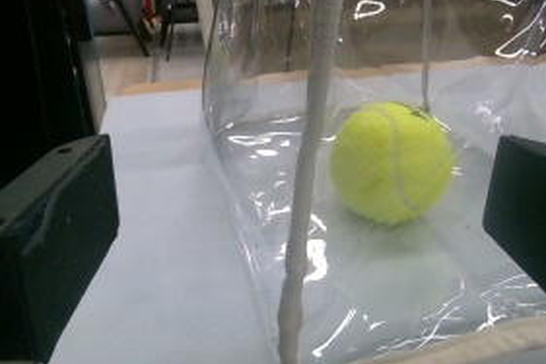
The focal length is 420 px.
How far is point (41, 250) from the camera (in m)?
0.067
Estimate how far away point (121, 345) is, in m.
0.174
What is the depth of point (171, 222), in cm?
24.7
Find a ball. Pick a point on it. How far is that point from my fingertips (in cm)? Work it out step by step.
Where the fingertips would meet: pixel (292, 176), depth: about 11.4 cm
Ball: pixel (391, 162), depth: about 22.3 cm
Forward = object depth - fingertip depth = 22.3 - 11.4 = 10.9 cm
Right of the fingertips: about 6.2 cm
Down from the fingertips: about 0.0 cm
Total distance = sqrt(forward^2 + right^2 + down^2) = sqrt(10.9^2 + 6.2^2 + 0.0^2) = 12.5 cm
